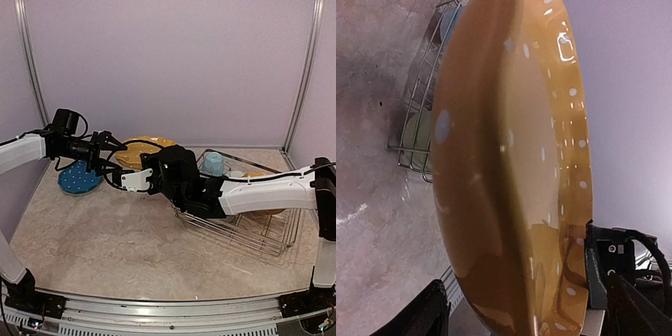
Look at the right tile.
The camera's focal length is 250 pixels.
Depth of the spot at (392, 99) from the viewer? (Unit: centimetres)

30.3 centimetres

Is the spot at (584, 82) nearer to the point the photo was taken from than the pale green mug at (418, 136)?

no

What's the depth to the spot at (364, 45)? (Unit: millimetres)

237 millimetres

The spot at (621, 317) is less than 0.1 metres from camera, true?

yes

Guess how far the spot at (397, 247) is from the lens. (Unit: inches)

13.7 inches

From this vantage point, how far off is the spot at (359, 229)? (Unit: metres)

0.274 metres

